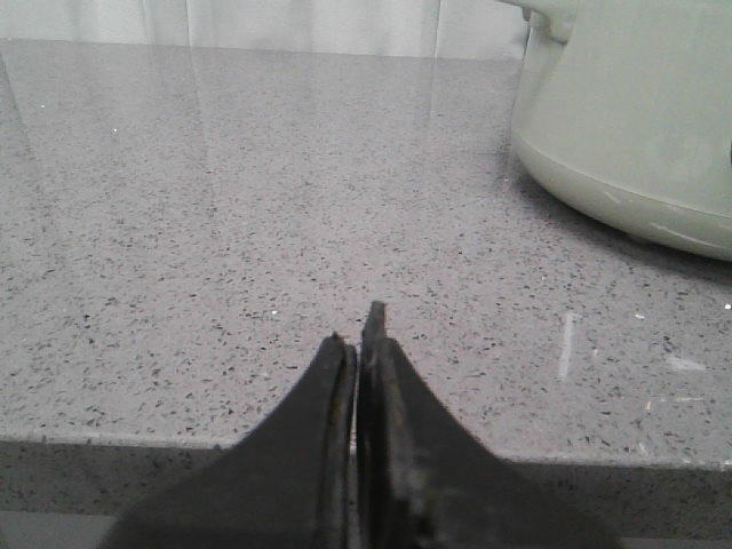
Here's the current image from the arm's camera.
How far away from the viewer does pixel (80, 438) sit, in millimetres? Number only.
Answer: 180
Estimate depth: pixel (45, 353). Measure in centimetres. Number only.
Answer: 21.3
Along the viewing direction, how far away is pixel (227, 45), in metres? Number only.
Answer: 0.741
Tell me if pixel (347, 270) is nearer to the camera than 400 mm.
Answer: yes
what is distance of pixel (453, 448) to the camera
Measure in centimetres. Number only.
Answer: 7.5
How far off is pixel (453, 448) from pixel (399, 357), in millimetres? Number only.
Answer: 36
